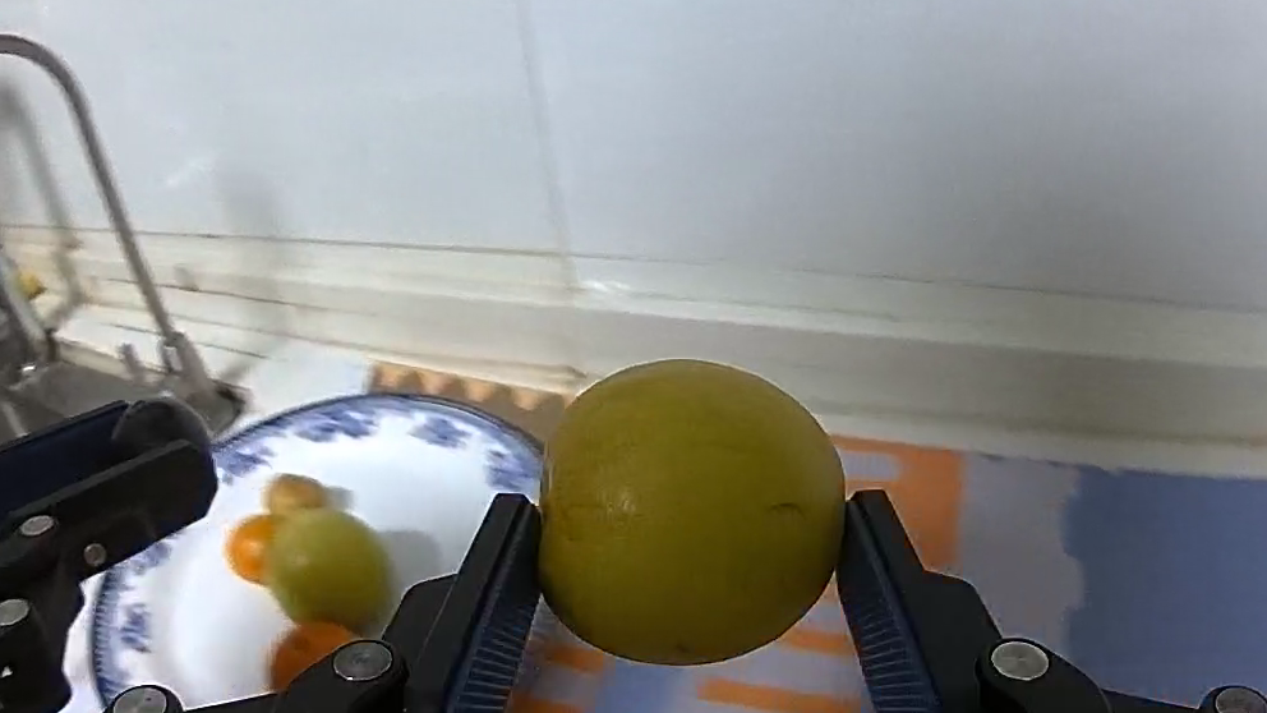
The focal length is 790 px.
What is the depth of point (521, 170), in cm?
35.7
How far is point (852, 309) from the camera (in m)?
0.340
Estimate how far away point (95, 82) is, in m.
0.420
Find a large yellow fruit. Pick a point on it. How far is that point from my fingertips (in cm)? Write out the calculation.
Where the fingertips would meet: pixel (695, 515), depth ≈ 12.9 cm
Large yellow fruit: pixel (694, 493), depth ≈ 9.9 cm
Ahead = object depth - fingertip depth = 9.9 - 12.9 = -3.0 cm
Right of the fingertips ≈ 0.0 cm
Down from the fingertips ≈ -1.1 cm
Distance = √(ahead² + right² + down²) = √((-3.0)² + 0.0² + (-1.1)²) = 3.2 cm
